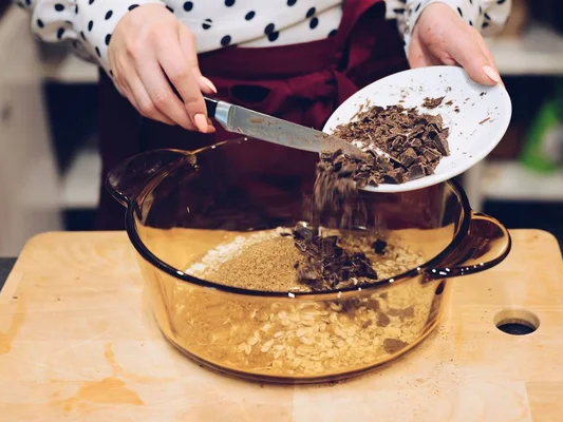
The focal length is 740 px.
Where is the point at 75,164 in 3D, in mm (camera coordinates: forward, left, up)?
(1855, 513, 117)

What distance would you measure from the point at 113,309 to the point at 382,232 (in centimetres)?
31

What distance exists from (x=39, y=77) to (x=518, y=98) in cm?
110

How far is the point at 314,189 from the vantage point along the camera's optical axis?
0.86 meters

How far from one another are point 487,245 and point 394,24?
412 mm

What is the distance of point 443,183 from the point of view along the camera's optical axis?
2.59 feet

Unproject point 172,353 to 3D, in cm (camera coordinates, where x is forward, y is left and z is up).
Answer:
(73, 11, -14)

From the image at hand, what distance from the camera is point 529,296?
78 cm

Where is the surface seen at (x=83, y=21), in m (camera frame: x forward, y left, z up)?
(0.90, 0.24, 0.23)

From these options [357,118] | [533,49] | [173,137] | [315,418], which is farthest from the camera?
[533,49]

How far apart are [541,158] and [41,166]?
1138 millimetres

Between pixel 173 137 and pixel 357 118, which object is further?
pixel 173 137

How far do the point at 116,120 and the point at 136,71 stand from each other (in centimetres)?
28

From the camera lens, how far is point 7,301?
31.6 inches

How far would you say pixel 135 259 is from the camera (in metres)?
0.87

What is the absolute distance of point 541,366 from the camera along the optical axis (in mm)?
691

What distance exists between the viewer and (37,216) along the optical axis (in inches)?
64.8

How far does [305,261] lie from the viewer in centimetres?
79

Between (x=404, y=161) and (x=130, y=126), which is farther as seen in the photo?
(x=130, y=126)

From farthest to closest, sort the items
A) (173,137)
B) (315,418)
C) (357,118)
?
1. (173,137)
2. (357,118)
3. (315,418)

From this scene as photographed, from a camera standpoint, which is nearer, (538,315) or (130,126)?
(538,315)

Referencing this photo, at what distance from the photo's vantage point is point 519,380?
0.68 m

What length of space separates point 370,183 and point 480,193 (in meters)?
0.99
